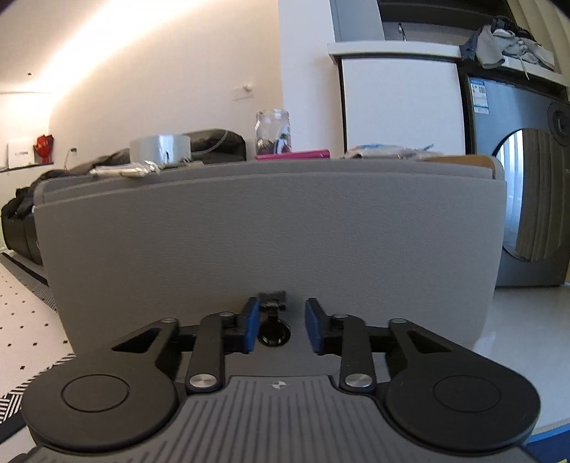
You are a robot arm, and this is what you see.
1. What's the distance to the spot at pixel (301, 123) from the camera position? [cm]
103.4
2. What's the distance to the spot at pixel (170, 332) from the camera position? [cm]
9.1
3. What's the distance to the spot at pixel (158, 175) from the camera position? [cm]
15.4
4. What's the distance to the spot at pixel (410, 57) from the camera position? [cm]
72.4
5. What's the distance to the spot at pixel (69, 231) from the camera position? [cm]
15.5
